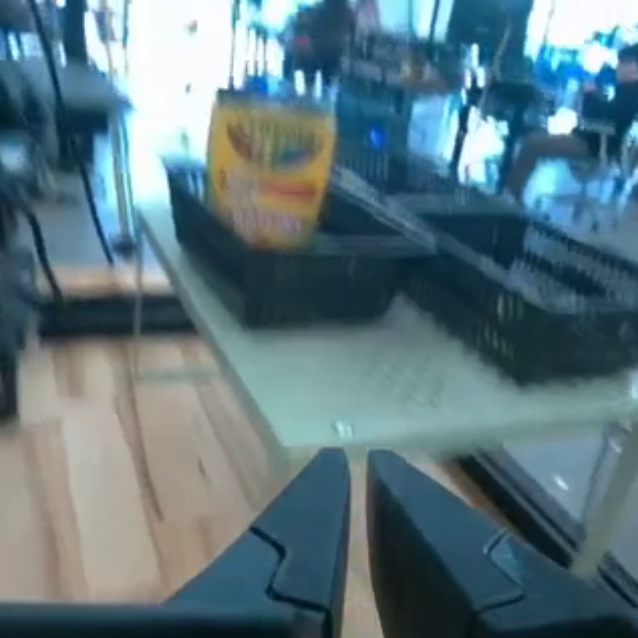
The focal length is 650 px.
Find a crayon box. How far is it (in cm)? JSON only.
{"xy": [268, 162], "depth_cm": 38.8}
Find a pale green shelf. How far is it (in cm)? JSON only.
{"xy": [449, 389], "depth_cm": 31.8}
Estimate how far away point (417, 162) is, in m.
0.548
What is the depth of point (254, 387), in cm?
29.3
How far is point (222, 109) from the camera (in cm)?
37.6
